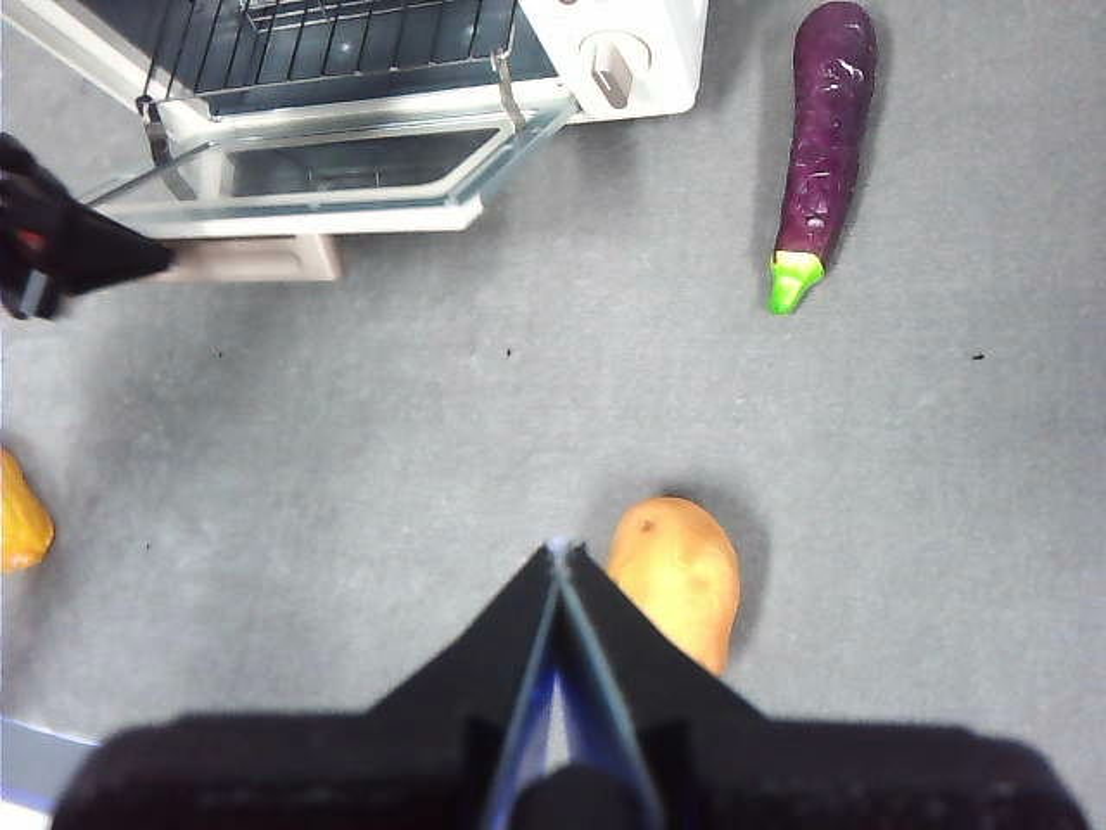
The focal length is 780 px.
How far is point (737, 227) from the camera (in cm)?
43.9
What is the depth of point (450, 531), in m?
0.450
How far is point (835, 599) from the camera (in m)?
0.375
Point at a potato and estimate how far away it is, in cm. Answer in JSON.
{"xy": [678, 580], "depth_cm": 34.6}
